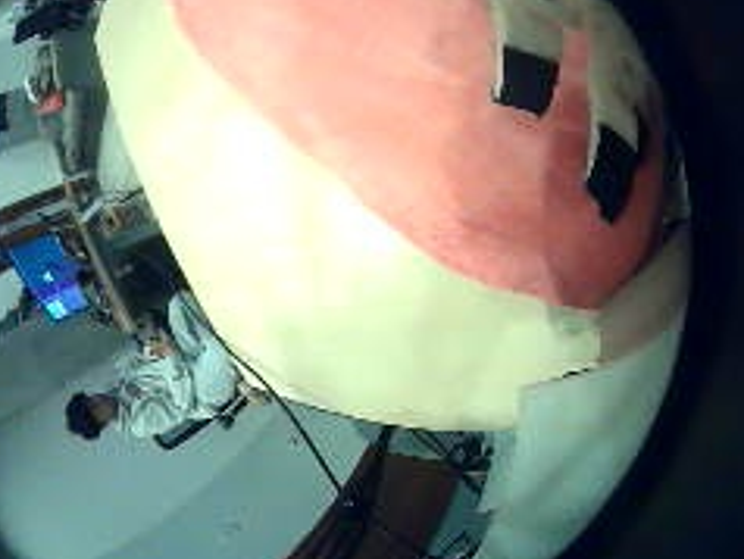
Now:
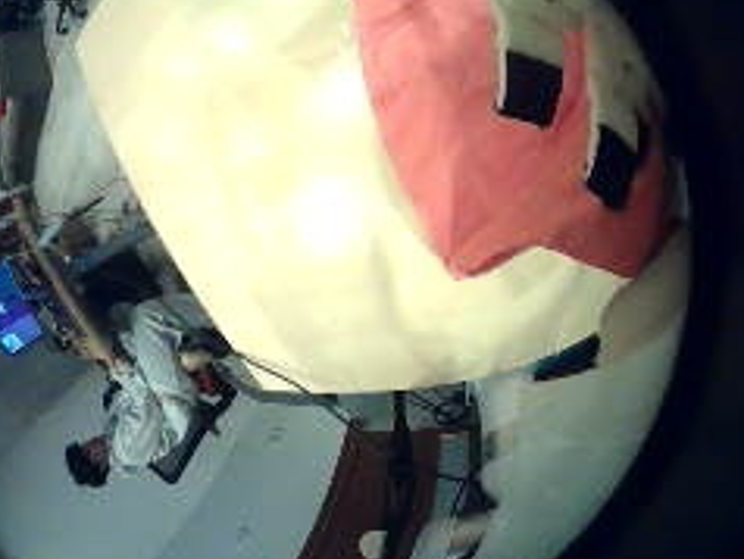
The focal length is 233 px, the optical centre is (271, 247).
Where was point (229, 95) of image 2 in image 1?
[182, 52]
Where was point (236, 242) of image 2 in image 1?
[199, 208]
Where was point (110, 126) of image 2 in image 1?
[115, 104]
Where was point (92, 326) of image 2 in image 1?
[122, 299]
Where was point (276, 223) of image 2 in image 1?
[227, 183]
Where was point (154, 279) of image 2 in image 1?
hidden
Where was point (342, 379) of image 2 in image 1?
[318, 392]
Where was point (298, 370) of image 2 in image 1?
[273, 369]
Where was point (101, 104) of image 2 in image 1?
[110, 85]
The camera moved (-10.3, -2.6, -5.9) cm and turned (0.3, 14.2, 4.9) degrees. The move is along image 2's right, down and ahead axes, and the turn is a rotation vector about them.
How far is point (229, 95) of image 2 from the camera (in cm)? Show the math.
Same point in image 1: (182, 52)
Lens distortion: too large to triangulate
Estimated depth ≈ 21.0 cm
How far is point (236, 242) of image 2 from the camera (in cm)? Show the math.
Same point in image 1: (199, 208)
Lens distortion: small
With the camera's turn undone = (199, 208) rotated by (-0.3, -14.2, -4.9) degrees = (126, 214)
Disparity in x = 126 - 236 = -110 px
Pixels from centre = 126 - 271 = -145 px
Depth = (focal length × move right - pixels from centre × move ahead) / disparity = (233 × (-10.3) - (-145) × (-5.9)) / (-110) = (-2399.9 - 855.5) / (-110) = -3255.4 / (-110) = 29.6 cm
